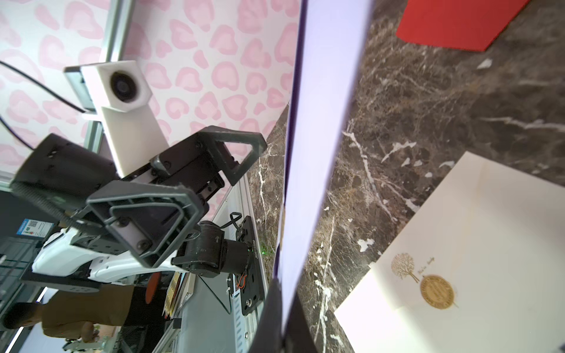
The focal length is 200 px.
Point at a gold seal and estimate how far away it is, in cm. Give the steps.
Location: (436, 289)
Endpoints: (428, 303), (446, 280)
Apparent span = √((446 - 428)² + (303 - 280)²) = 29 px
Actual span ≈ 2.5 cm
Distance from the camera = focal length · actual span / apparent span = 200 · 2.5 / 29 = 17.2 cm
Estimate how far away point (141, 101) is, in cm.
15.9
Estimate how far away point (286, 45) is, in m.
0.518
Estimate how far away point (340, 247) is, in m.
0.272
